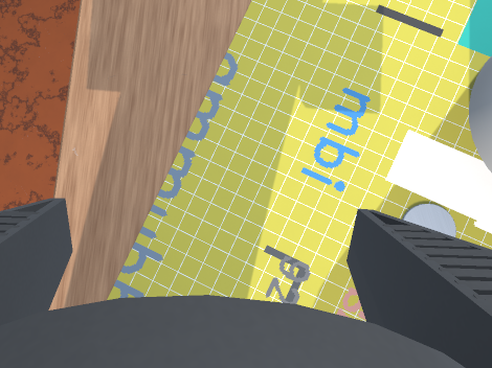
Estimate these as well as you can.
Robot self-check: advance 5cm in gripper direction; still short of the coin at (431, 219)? yes
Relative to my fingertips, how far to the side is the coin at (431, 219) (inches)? 4.1in right, roughly.
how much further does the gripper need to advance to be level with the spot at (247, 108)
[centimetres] Looks like 11.1cm.
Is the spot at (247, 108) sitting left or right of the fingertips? Hmm, right.
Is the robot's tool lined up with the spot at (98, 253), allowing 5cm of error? no
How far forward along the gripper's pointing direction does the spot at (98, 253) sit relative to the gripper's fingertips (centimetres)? About 7.9cm, forward only.
